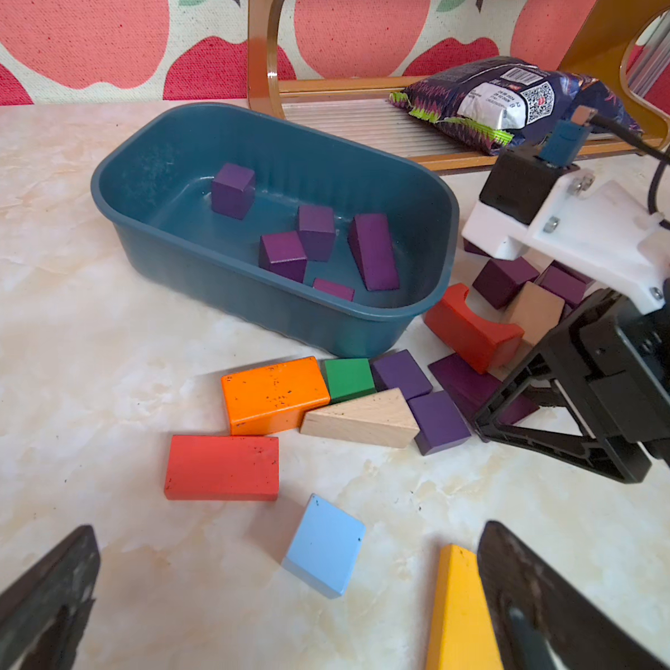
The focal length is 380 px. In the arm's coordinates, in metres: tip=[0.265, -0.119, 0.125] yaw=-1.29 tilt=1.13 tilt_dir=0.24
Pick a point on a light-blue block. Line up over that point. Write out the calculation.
Light-blue block: at (325, 545)
Where the gripper would land: (262, 587)
Gap right in the picture ~ 0.027 m
Gap up in the picture ~ 0.013 m
Picture right, in the arm's axes = (cos(yaw), sin(yaw)) = (cos(-1.29), sin(-1.29)) = (0.277, -0.961)
Picture up, in the arm's axes = (-sin(yaw), cos(yaw)) = (0.961, 0.277)
Move = gap right * picture right + gap up * picture up = 0.027 * (0.277, -0.961) + 0.013 * (0.961, 0.277) = (0.020, -0.022) m
Target = tip + move = (0.265, -0.119) + (0.020, -0.022) = (0.285, -0.141) m
Length of the move = sqrt(0.020**2 + (-0.022)**2) = 0.030 m
Lined up before moving (within 0.02 m)? 0.030 >= 0.02, so no
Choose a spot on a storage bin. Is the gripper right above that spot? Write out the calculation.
Storage bin: at (195, 278)
Where the gripper would land: (262, 587)
Gap right in the picture ~ -0.052 m
Gap up in the picture ~ 0.160 m
Picture right, in the arm's axes = (cos(yaw), sin(yaw)) = (cos(-1.29), sin(-1.29)) = (0.277, -0.961)
Picture up, in the arm's axes = (-sin(yaw), cos(yaw)) = (0.961, 0.277)
Move = gap right * picture right + gap up * picture up = -0.052 * (0.277, -0.961) + 0.160 * (0.961, 0.277) = (0.139, 0.094) m
Target = tip + move = (0.265, -0.119) + (0.139, 0.094) = (0.404, -0.025) m
Length of the move = sqrt(0.139**2 + 0.094**2) = 0.168 m
Lined up (within 0.02 m)? 0.168 >= 0.02, so no
